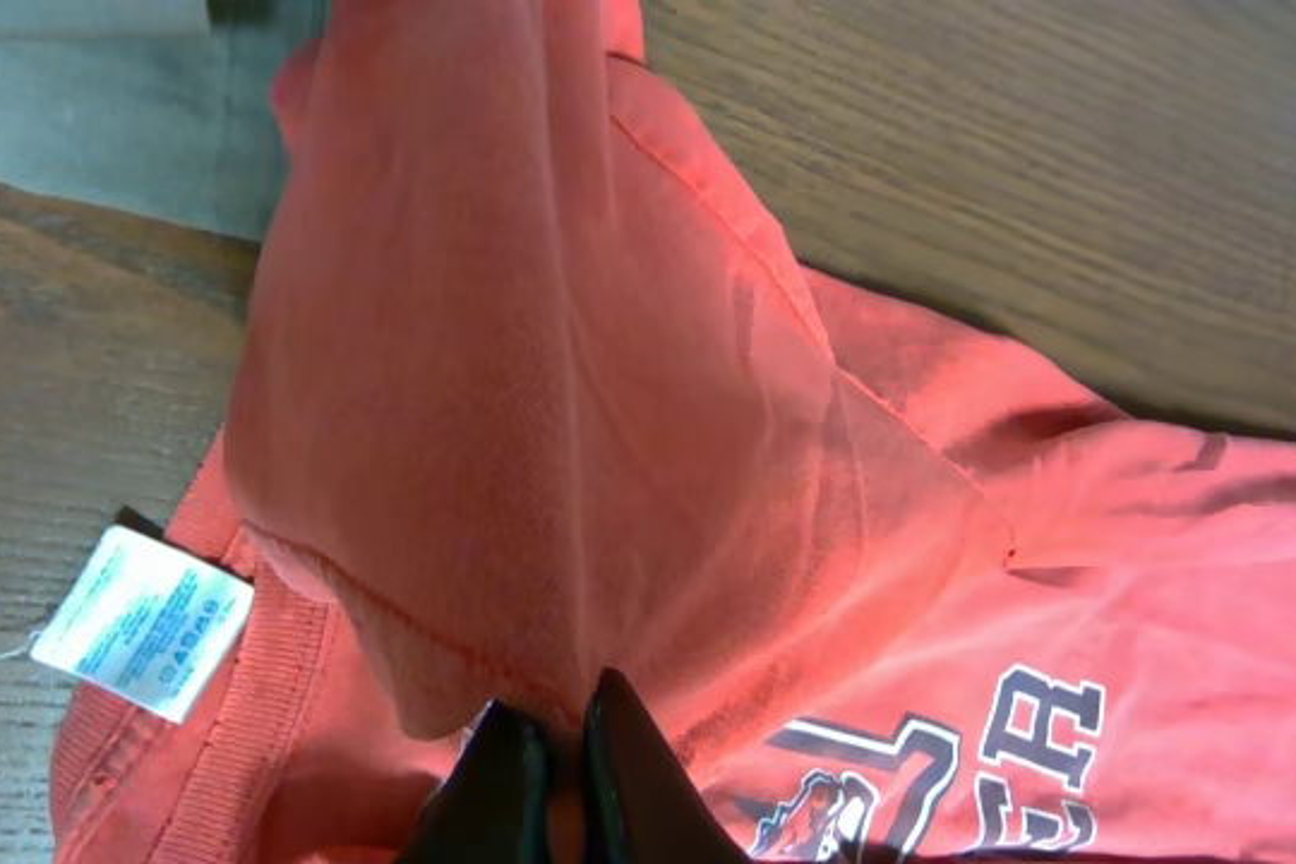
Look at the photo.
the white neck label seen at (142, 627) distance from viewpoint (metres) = 0.176
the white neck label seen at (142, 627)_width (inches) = 1.4
